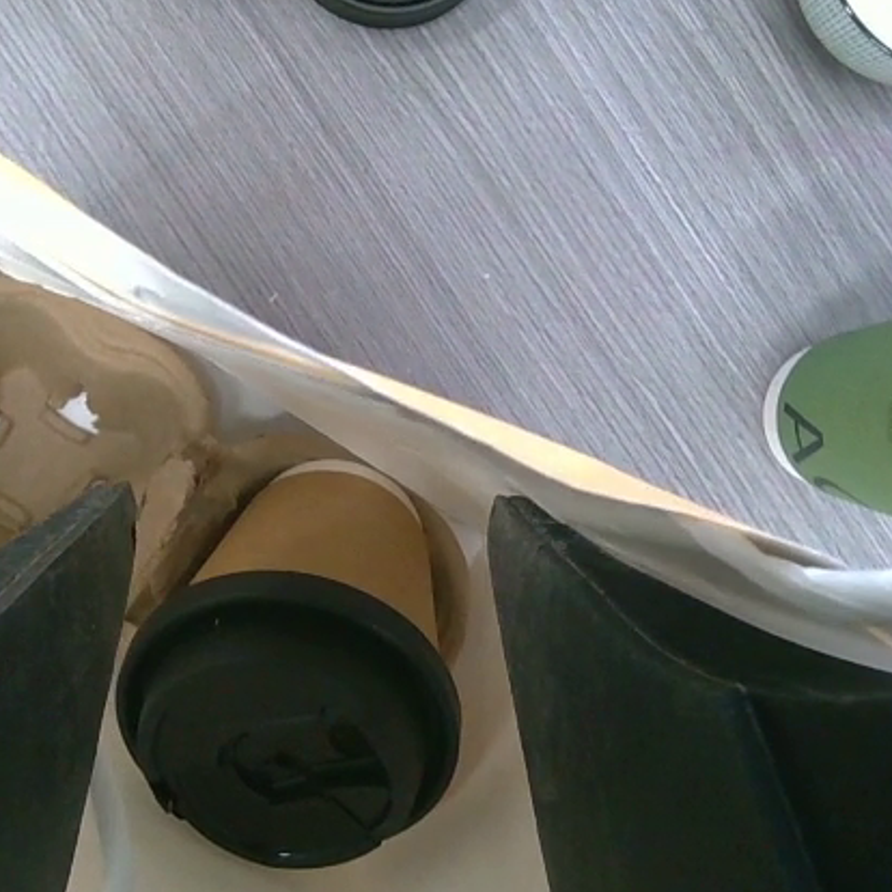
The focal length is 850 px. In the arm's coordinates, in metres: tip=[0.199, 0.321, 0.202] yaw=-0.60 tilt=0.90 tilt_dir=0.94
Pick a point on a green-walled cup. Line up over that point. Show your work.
Green-walled cup: at (869, 419)
Where the gripper would land: (297, 475)
Error right in the image ≈ 0.181 m
Error up in the image ≈ 0.023 m
Image right, in the arm's axes = (cos(yaw), sin(yaw)) = (cos(-0.60), sin(-0.60)) = (0.825, -0.565)
Image up, in the arm's axes = (-sin(yaw), cos(yaw)) = (0.565, 0.825)
Move = error right × image right + error up × image up = 0.181 × (0.825, -0.565) + 0.023 × (0.565, 0.825) = (0.162, -0.083) m
Goal = tip + move = (0.199, 0.321) + (0.162, -0.083) = (0.361, 0.238) m
Length of the move = √(0.162² + (-0.083)²) = 0.182 m
Lined up before the move (within 0.02 m)? 0.182 ≥ 0.02, so no
